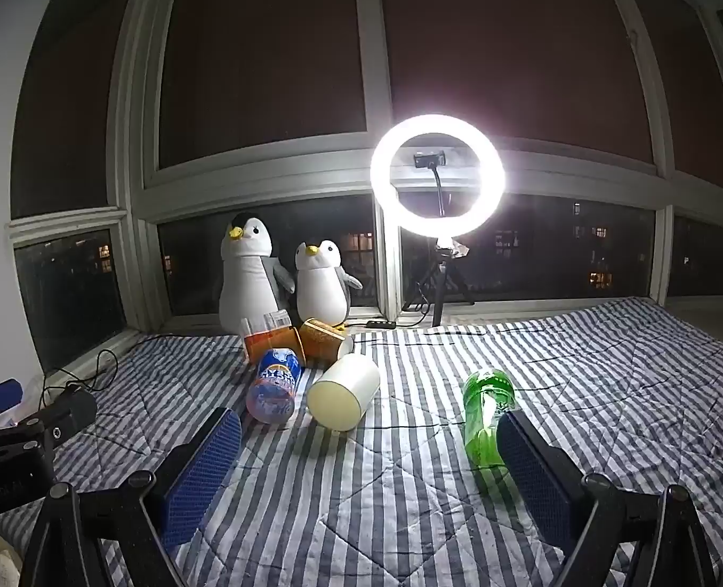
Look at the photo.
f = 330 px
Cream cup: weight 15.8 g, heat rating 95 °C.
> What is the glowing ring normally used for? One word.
Lighting
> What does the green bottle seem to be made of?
Clear green plastic
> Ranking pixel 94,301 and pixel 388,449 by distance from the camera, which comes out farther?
Pixel 94,301.
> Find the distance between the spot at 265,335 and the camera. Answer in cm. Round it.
55 centimeters.
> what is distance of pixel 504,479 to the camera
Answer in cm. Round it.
27 centimeters.
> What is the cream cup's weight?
15.8 g
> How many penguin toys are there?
There are two penguin toys.
